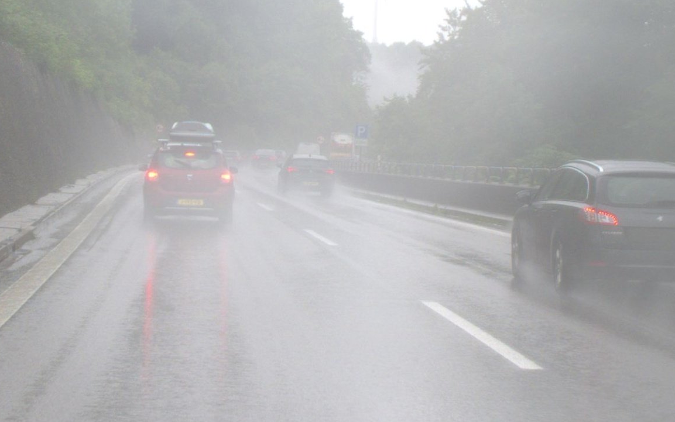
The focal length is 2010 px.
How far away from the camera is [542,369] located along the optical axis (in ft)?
46.0

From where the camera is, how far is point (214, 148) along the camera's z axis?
122ft

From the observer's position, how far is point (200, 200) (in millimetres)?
36779

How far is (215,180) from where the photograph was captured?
3679 centimetres

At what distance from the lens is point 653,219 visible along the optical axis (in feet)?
65.6

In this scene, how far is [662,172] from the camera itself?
20125 millimetres

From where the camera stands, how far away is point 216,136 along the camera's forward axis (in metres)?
37.0

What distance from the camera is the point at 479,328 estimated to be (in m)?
17.1

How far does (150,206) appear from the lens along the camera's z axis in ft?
120
